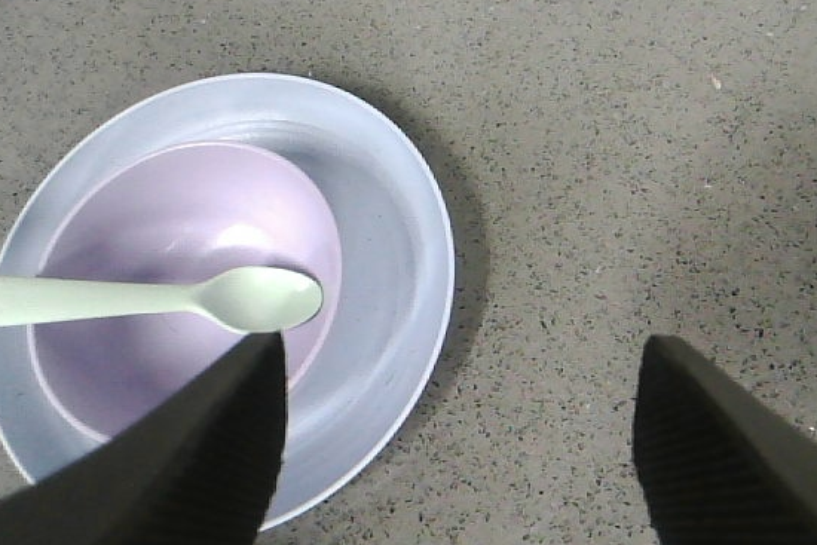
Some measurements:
my fingertips and the bowl seen at [196, 211]: how far apart, in m? A rough figure will do. Leave out the unit. -> 0.27
Looking at this frame, how far are the fingertips from the mint-green spoon, in m? A rough figure will do. Leave out the unit. -> 0.24
